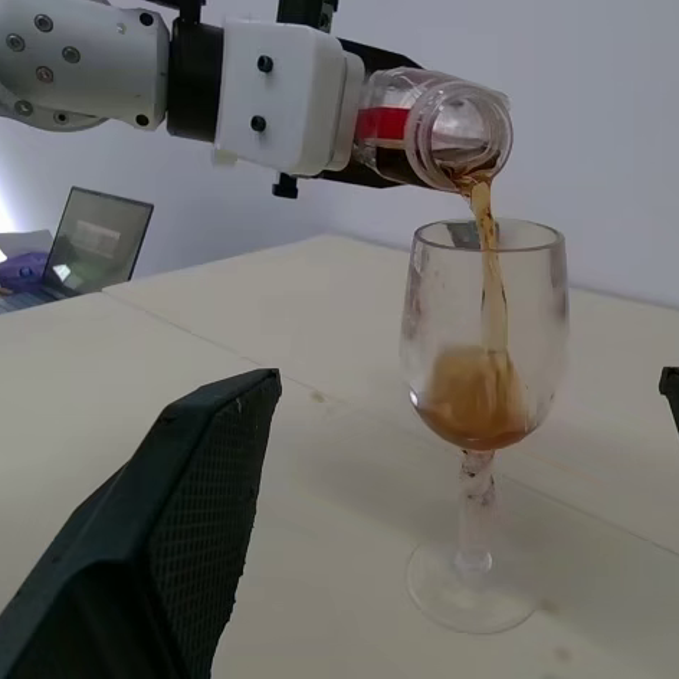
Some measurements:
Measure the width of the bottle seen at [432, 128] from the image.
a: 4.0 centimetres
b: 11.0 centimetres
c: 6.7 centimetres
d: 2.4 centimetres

a

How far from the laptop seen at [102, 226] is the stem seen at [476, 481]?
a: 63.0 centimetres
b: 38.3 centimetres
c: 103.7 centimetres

c

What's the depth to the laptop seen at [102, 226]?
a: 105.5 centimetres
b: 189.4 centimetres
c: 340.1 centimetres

a

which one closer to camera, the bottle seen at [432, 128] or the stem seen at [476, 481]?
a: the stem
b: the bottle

b

